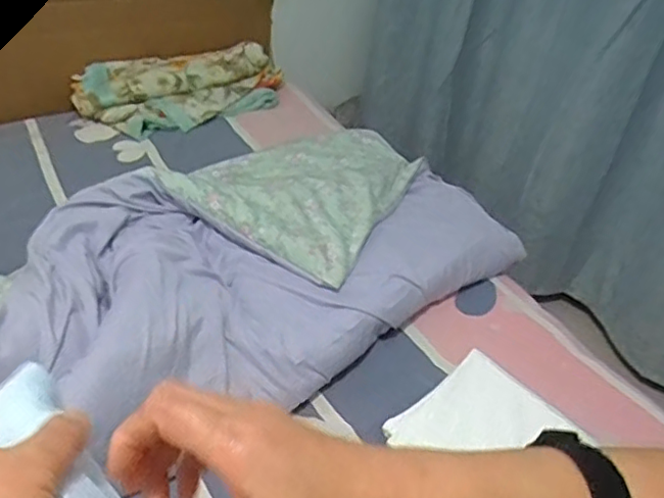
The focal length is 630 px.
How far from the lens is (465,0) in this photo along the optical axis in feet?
5.487

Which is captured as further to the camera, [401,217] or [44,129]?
[44,129]

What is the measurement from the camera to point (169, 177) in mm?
1229

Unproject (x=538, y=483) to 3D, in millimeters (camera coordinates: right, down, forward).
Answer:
(96, 109, 295)

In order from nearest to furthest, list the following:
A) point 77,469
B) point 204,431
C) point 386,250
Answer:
1. point 204,431
2. point 77,469
3. point 386,250

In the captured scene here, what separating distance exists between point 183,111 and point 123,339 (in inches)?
34.93

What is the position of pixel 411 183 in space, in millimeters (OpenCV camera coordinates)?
(168, -140, 1349)

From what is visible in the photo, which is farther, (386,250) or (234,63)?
(234,63)

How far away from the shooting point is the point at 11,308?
35.20 inches

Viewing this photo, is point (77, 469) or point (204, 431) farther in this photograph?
point (77, 469)

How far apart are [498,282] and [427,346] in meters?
0.234

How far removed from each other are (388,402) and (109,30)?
1270mm

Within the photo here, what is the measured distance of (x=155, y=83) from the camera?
162.9cm

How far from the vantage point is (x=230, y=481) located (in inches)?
9.73

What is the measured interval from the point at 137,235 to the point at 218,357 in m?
0.315

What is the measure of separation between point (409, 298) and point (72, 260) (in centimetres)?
59.3

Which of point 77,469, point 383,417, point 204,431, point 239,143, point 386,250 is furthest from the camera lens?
point 239,143

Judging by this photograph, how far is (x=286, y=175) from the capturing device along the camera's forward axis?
1.364 m

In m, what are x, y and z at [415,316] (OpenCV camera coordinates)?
(0.158, 0.129, 1.202)

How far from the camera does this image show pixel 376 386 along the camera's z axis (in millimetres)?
1094

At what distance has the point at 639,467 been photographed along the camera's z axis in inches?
12.38

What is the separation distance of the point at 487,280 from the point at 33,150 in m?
1.086

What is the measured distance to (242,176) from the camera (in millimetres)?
1381
